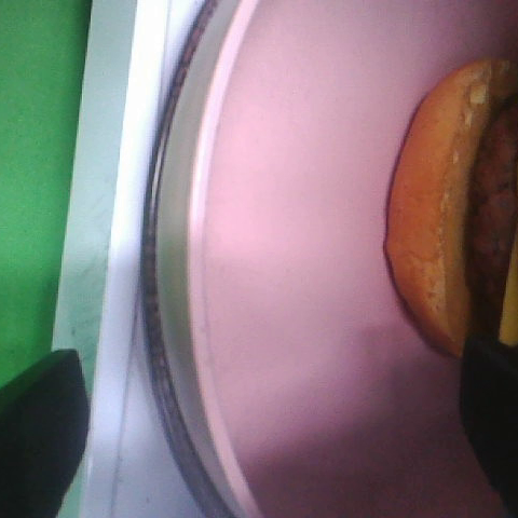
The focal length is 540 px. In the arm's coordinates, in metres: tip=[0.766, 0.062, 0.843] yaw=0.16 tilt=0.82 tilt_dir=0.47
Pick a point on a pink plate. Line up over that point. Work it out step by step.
Pink plate: at (299, 270)
Going straight down, the gripper lands at: (190, 350)
Offset right in the picture ≈ 0.039 m
Offset up in the picture ≈ 0.016 m
Picture right, in the arm's axes = (cos(yaw), sin(yaw)) = (cos(0.16), sin(0.16)) = (0.987, 0.159)
Picture up, in the arm's axes = (-sin(yaw), cos(yaw)) = (-0.159, 0.987)
Move = offset right × picture right + offset up × picture up = 0.039 × (0.987, 0.159) + 0.016 × (-0.159, 0.987) = (0.036, 0.022) m
Target = tip + move = (0.766, 0.062) + (0.036, 0.022) = (0.802, 0.084) m
Length of the move = √(0.036² + 0.022²) = 0.042 m
Lined up before moving (within 0.02 m)? 0.042 ≥ 0.02, so no
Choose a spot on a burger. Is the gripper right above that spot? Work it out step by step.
Burger: at (493, 216)
Going straight down, the gripper lands at: (190, 350)
Offset right in the picture ≈ 0.079 m
Offset up in the picture ≈ 0.033 m
Picture right, in the arm's axes = (cos(yaw), sin(yaw)) = (cos(0.16), sin(0.16)) = (0.987, 0.159)
Picture up, in the arm's axes = (-sin(yaw), cos(yaw)) = (-0.159, 0.987)
Move = offset right × picture right + offset up × picture up = 0.079 × (0.987, 0.159) + 0.033 × (-0.159, 0.987) = (0.073, 0.045) m
Target = tip + move = (0.766, 0.062) + (0.073, 0.045) = (0.839, 0.107) m
Length of the move = √(0.073² + 0.045²) = 0.086 m
Lined up (within 0.02 m)? 0.086 ≥ 0.02, so no
